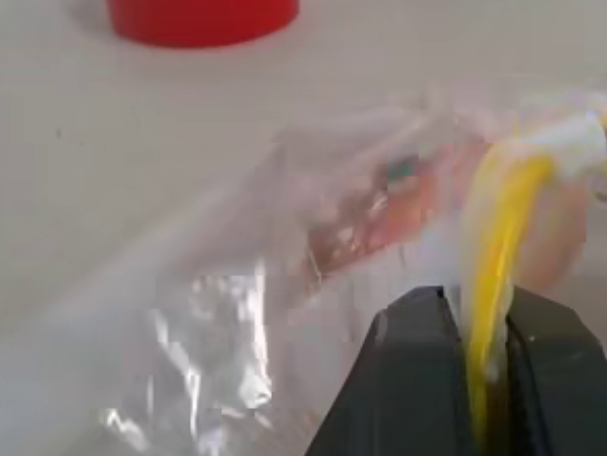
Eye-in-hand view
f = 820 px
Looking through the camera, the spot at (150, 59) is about 45 centimetres away.
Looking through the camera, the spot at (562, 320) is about 8 centimetres away.
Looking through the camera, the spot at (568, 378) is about 7 centimetres away.
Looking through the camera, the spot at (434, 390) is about 7 centimetres away.
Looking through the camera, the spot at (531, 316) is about 8 centimetres away.
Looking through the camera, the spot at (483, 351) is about 8 centimetres away.
